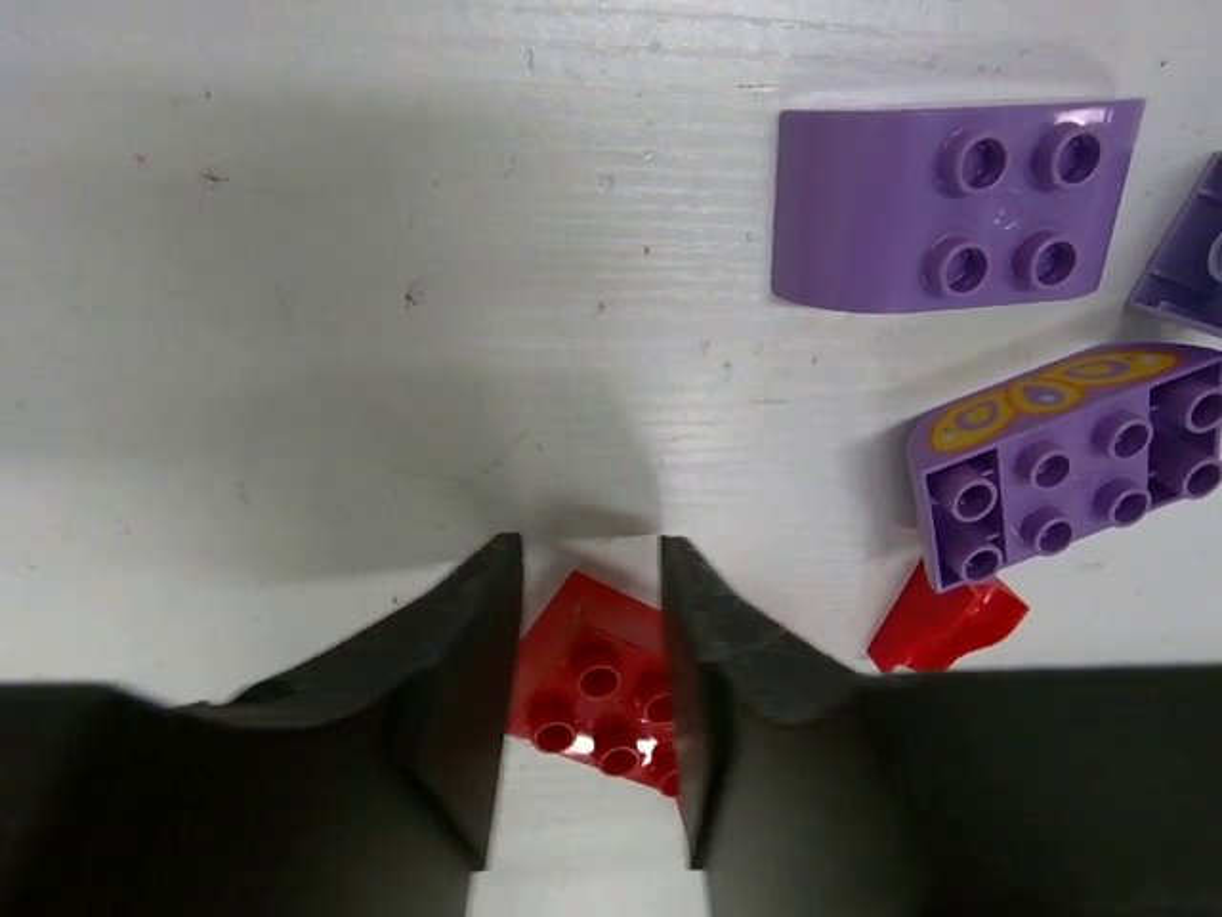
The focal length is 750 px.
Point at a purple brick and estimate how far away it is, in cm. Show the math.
Pixel: (909, 209)
Edges: (775, 214), (1117, 202)
Size in the image = sqrt((1117 - 775)^2 + (214 - 202)^2) = 342 px
Real size: about 5.6 cm
Depth = focal length * real size / size in the image = 750 * 5.6 / 342 = 12.3 cm
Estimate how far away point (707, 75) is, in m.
0.121
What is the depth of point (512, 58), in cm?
11.6
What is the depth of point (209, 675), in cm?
15.8
